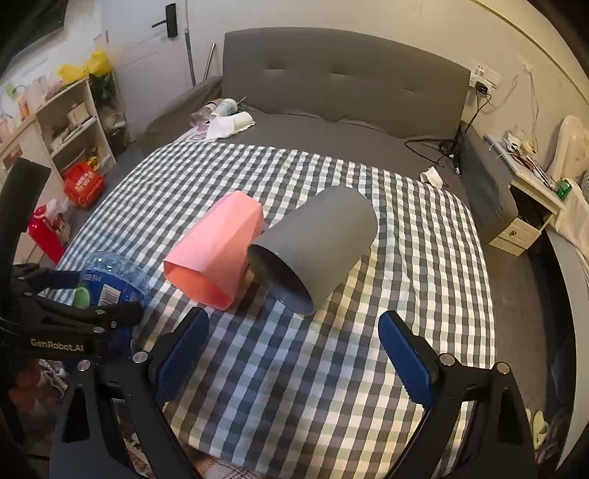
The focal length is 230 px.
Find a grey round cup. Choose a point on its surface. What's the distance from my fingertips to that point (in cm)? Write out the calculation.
Where the fingertips would meet: at (296, 310), depth ≈ 12.9 cm
Grey round cup: at (316, 247), depth ≈ 15.0 cm
Ahead = object depth - fingertip depth = 15.0 - 12.9 = 2.1 cm
Right of the fingertips ≈ 1.3 cm
Down from the fingertips ≈ -3.7 cm
Straight-line distance = √(ahead² + right² + down²) = √(2.1² + 1.3² + (-3.7)²) = 4.4 cm
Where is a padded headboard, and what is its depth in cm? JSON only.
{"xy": [345, 73], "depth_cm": 73.4}
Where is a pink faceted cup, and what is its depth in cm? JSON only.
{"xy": [217, 250], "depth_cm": 15.6}
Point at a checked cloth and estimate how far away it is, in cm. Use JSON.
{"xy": [330, 360], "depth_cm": 16.5}
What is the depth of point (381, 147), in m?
0.753
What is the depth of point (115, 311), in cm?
11.2
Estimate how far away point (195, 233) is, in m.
0.164
